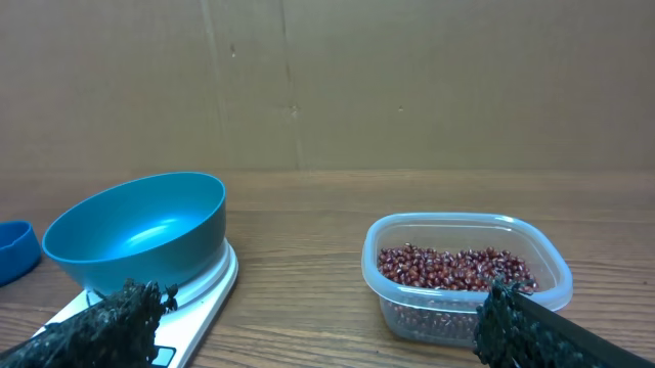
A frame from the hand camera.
**Question:** If the white kitchen scale at x=201, y=296 were knocked straight sideways toward the farther of the photo's left and right edges, which edge would it head for, right or left?
**Answer:** Right.

**Question:** Suppose a robot drags the bowl at x=141, y=233 a little to the right. Relative to the image, is that away from the centre or toward the centre?
**Answer:** Toward the centre.

**Question:** Suppose the left side of the image were blacked out. Would the bowl at x=141, y=233 be hidden?
**Answer:** Yes.

**Question:** Turning the image 90 degrees counterclockwise, in which half would the white kitchen scale at x=201, y=296 land, top or bottom?
**Answer:** Bottom.

